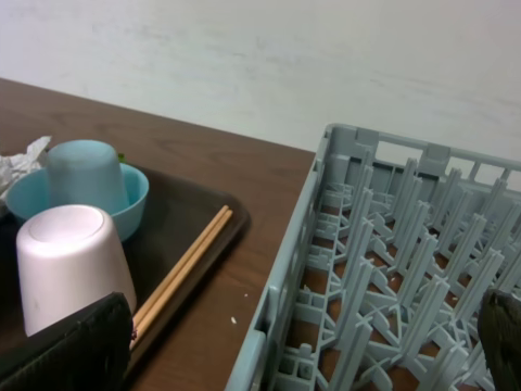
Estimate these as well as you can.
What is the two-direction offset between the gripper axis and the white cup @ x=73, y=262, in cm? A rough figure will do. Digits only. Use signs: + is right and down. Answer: -14, 6
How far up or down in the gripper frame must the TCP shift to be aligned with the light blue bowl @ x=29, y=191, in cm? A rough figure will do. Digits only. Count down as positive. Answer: 6
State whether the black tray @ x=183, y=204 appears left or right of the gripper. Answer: left
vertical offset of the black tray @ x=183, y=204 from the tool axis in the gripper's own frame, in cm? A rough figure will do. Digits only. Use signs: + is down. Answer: 11
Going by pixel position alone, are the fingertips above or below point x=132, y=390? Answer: above
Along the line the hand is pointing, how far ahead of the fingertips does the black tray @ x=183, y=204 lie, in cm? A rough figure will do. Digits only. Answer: 30
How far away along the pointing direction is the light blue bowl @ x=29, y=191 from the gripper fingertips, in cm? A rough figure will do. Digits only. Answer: 22
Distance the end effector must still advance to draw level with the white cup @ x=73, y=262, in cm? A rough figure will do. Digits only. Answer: 10
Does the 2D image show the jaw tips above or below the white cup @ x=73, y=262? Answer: below
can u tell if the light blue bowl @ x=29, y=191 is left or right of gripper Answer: left
